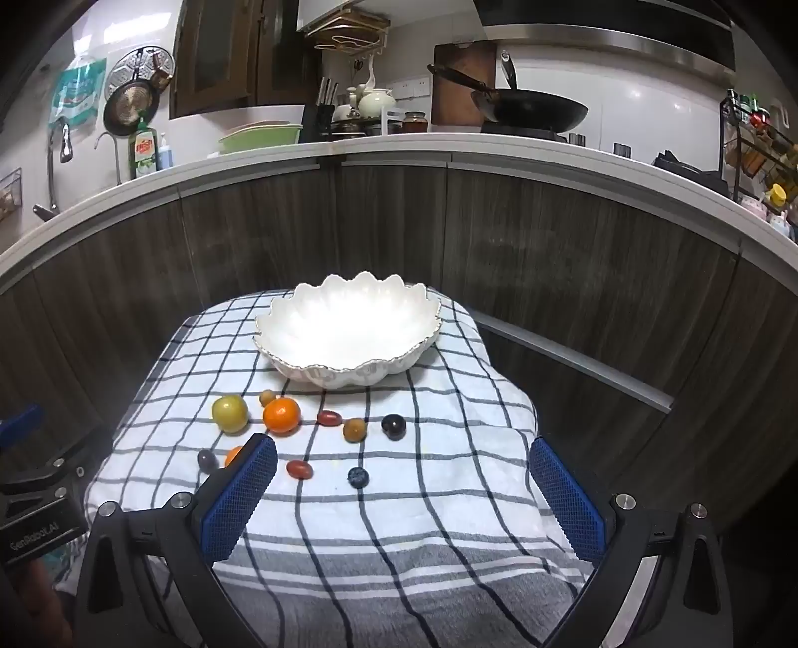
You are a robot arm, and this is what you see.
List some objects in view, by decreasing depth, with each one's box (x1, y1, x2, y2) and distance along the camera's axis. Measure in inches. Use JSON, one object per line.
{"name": "white scalloped bowl", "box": [253, 272, 441, 389], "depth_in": 20.6}
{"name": "black wok", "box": [427, 64, 588, 133], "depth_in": 20.5}
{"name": "blueberry", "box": [381, 414, 406, 441], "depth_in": 13.1}
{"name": "orange fruit", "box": [263, 397, 301, 435], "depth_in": 12.9}
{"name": "brown round nut", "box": [343, 418, 367, 443], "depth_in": 12.9}
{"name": "green round fruit", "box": [211, 395, 248, 434], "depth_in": 12.5}
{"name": "brown round nut", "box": [286, 460, 313, 480], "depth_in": 11.3}
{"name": "blueberry", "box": [347, 467, 369, 489], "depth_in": 11.1}
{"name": "blueberry", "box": [197, 449, 219, 474], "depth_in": 10.8}
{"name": "checkered tablecloth", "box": [86, 291, 590, 648], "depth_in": 10.2}

